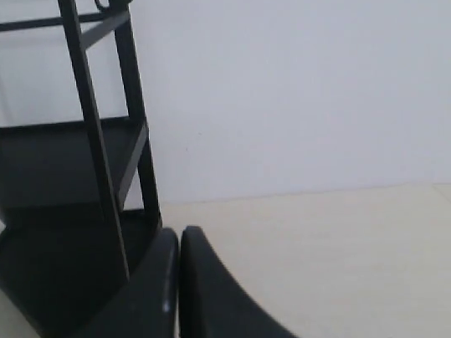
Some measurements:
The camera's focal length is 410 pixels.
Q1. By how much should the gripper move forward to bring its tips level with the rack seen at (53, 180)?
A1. 282 millimeters

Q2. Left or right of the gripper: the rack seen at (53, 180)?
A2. left

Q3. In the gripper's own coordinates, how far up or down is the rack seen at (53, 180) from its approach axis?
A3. down 106 millimeters

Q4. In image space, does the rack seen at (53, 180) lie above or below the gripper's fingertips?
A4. above

